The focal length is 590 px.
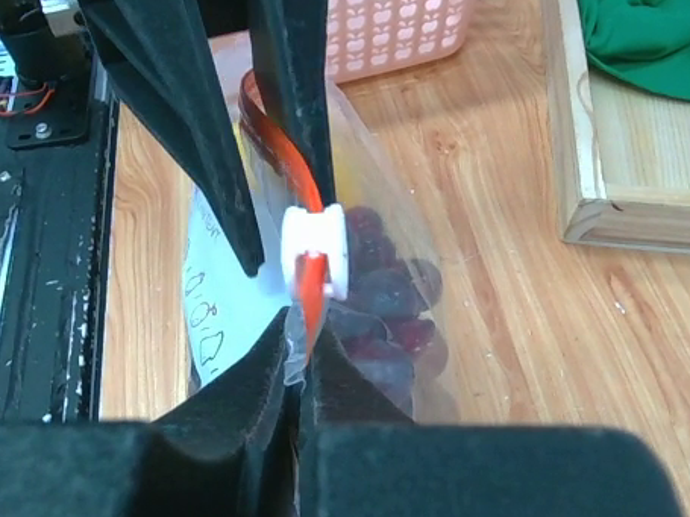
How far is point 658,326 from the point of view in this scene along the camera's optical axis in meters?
0.397

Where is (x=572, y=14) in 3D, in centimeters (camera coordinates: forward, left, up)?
(49.4, -19.1, 20.6)

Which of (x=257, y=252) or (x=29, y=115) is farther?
(x=29, y=115)

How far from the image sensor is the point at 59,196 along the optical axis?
47.1 cm

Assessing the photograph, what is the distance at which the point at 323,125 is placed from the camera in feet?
0.433

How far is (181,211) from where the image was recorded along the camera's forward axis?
1.509ft

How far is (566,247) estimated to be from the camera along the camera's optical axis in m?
0.433

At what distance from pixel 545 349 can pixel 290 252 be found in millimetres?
311

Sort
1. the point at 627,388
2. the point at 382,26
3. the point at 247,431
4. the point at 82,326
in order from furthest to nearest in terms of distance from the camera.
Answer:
the point at 382,26 → the point at 82,326 → the point at 627,388 → the point at 247,431

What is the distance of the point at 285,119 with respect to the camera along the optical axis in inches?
5.31

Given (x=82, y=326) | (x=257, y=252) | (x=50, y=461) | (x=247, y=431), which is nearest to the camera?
(x=50, y=461)

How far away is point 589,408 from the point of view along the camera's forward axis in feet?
1.211

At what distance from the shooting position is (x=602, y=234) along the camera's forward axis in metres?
0.420

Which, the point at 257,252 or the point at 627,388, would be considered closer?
the point at 257,252

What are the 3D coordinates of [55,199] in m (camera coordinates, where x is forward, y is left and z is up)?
(0.469, 0.235, 0.048)

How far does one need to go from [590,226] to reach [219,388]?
14.81 inches

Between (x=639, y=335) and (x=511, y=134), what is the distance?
19.3 cm

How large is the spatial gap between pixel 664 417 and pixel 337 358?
13.12 inches

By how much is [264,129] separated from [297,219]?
0.038 metres

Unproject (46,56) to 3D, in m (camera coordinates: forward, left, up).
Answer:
(0.503, 0.262, 0.177)

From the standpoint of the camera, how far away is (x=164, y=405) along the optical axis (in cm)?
37.7

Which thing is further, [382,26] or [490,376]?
[382,26]

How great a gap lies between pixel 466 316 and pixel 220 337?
26.3cm
